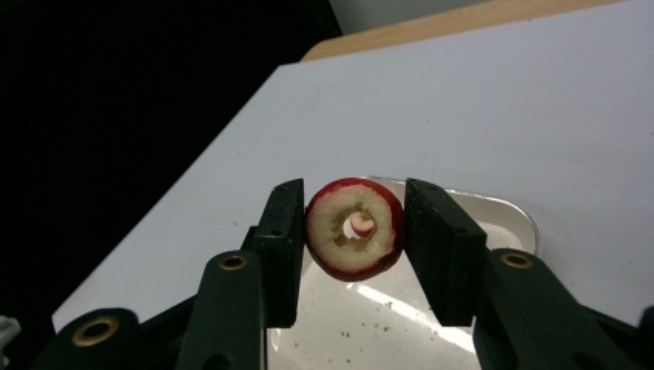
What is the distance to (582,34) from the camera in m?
0.26

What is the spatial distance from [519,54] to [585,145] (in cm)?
12.3

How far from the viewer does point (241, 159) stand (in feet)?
1.48

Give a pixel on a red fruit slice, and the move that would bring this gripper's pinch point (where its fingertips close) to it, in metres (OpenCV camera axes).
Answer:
(332, 250), offset (-0.007, 0.009, -0.031)

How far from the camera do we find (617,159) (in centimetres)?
18.8

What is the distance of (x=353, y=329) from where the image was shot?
0.20m

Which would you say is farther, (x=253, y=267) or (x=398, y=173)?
(x=398, y=173)

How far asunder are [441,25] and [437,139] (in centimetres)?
23.0

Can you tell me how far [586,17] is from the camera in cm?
27.3

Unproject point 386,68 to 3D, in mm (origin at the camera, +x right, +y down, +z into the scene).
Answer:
(71, -138, 397)

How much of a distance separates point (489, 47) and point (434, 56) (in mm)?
57

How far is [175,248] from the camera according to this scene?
1.278ft

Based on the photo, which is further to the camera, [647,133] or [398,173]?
[398,173]

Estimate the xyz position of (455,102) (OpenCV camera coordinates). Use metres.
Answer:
(0.113, -0.072, 0.292)

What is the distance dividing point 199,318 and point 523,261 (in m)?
0.06

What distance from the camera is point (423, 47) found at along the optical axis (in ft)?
1.26

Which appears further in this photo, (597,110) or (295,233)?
(597,110)

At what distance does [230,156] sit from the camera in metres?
0.47
